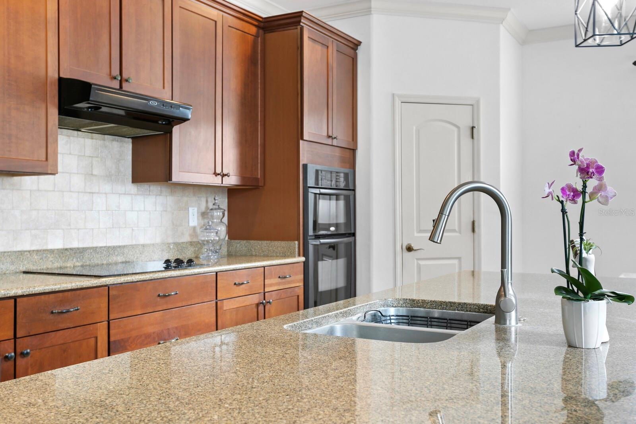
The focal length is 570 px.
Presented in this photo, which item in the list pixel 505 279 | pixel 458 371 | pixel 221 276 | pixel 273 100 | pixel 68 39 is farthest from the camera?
pixel 273 100

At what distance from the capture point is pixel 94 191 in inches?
125

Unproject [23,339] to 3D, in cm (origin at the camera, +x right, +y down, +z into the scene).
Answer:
(-110, 48, 212)

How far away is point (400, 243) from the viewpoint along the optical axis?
14.6 feet

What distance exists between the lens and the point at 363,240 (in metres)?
4.39

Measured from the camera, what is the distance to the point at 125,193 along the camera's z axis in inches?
133

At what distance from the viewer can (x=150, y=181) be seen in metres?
3.32

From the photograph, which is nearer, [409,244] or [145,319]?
[145,319]

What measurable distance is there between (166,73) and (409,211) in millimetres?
2192

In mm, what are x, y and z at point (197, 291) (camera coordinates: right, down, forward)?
(-624, 414, 2936)

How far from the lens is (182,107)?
304 cm

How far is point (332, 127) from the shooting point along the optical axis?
13.6 feet

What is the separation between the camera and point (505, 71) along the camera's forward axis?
4.73 metres

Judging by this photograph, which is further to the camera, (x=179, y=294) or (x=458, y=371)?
(x=179, y=294)

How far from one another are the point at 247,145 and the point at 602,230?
3.12 metres

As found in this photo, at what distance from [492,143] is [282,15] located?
1.98 m

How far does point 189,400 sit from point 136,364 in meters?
0.27

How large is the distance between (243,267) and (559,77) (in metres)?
3.49

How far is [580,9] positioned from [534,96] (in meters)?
3.27

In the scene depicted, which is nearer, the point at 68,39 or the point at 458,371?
the point at 458,371

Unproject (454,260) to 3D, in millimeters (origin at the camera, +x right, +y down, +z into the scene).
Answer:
(1094, 387, 4531)

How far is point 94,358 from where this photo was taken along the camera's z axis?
7.91 ft

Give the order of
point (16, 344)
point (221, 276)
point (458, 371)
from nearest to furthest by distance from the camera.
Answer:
1. point (458, 371)
2. point (16, 344)
3. point (221, 276)
